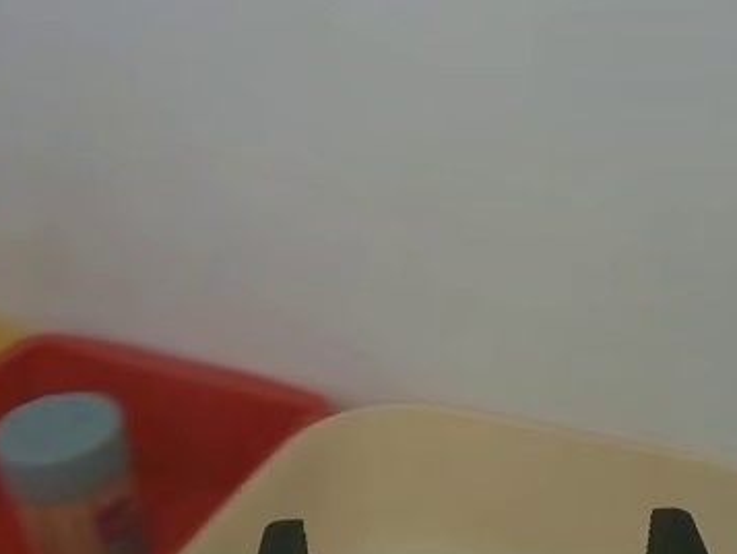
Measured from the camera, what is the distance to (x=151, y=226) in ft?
1.326

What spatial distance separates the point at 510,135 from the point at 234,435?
19.6 centimetres

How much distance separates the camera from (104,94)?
386 mm

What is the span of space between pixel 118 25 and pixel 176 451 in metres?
0.202

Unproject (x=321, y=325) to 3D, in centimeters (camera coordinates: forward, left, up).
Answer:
(38.4, 2.1, -2.3)

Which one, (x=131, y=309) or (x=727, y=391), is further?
(x=131, y=309)

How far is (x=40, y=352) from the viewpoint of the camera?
17.00 inches

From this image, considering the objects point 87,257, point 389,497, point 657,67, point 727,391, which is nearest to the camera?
point 657,67

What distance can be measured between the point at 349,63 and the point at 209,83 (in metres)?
0.067

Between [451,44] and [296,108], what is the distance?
0.073 metres

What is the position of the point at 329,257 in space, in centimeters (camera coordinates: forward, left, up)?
(36.8, 1.7, 0.8)

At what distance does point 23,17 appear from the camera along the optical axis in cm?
38.9

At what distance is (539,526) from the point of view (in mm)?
347

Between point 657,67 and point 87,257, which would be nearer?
point 657,67

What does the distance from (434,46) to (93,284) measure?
22.4 cm

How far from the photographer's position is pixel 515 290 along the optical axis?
1.103 feet

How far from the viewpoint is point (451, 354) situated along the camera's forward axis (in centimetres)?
36.1

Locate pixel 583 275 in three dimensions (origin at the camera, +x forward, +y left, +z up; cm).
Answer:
(32.2, -8.6, 0.0)

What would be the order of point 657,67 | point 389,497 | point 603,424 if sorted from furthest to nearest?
point 389,497 → point 603,424 → point 657,67

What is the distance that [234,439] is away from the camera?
0.399 meters

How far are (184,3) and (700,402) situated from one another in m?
0.267

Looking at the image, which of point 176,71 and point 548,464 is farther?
point 176,71

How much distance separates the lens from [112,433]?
335 mm
